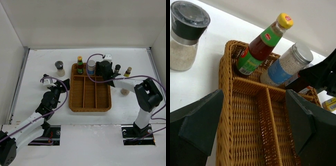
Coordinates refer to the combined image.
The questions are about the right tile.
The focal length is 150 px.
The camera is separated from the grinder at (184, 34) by 249 millimetres.
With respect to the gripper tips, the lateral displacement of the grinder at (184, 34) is 119 millimetres to the left.
